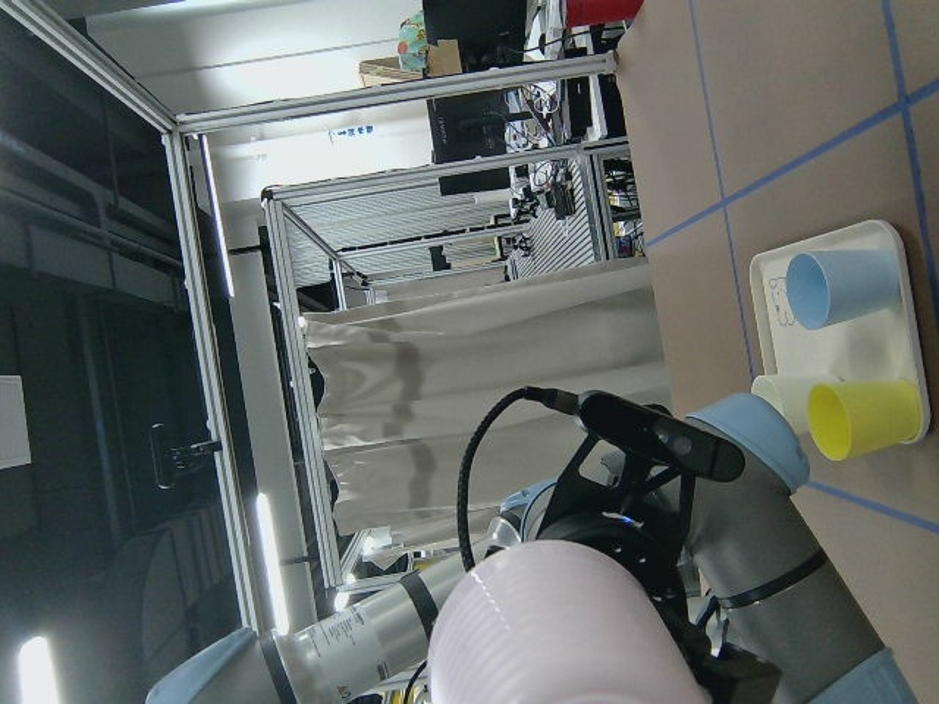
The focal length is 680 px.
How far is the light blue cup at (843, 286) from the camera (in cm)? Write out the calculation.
Actual size ≈ 6.5 cm
Edges: (841, 251), (845, 320)
Size in the image = √((845 − 841)² + (320 − 251)²) = 69 px
Distance from the camera = focal length × actual size ÷ size in the image = 680 × 6.5 ÷ 69 = 64.1 cm
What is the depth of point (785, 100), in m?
0.79
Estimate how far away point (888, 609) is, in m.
0.75
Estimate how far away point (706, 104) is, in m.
1.00
